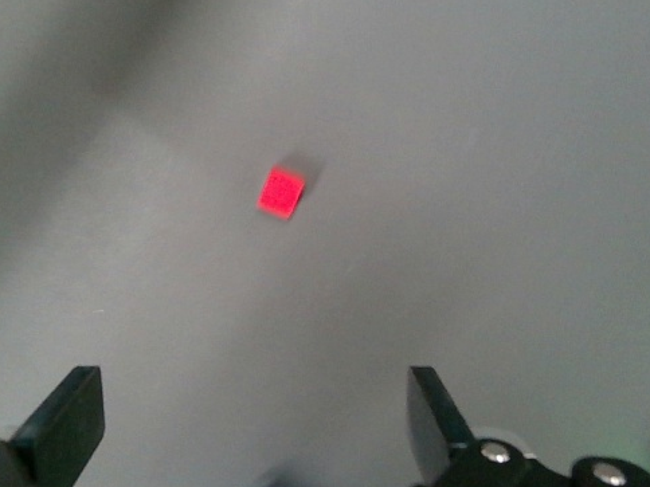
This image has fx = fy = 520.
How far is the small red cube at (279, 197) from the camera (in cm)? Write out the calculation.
True size ≈ 5.0 cm
Edges: (272, 214), (290, 172)
Apparent size = √((290 - 272)² + (214 - 172)²) = 46 px
Distance = focal length × true size / apparent size = 520 × 5.0 / 46 = 56.5 cm
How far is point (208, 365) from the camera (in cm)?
61.5
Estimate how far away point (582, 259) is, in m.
0.558
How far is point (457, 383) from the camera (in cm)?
60.3
